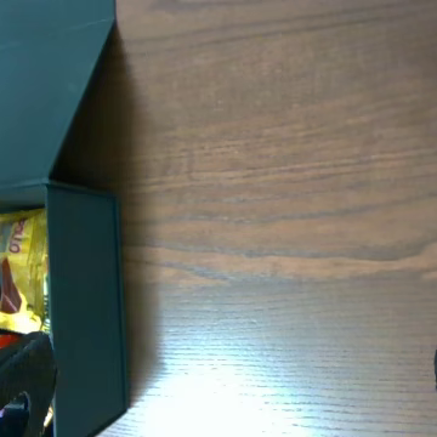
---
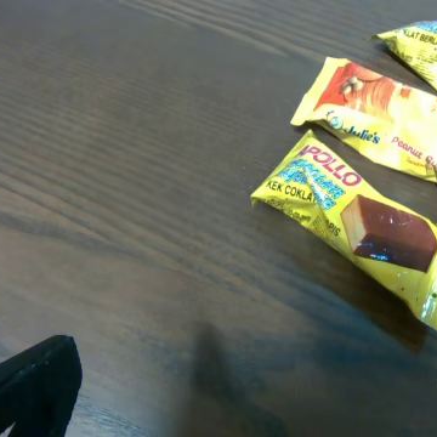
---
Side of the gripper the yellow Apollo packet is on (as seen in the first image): left
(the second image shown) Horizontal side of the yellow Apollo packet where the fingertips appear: left
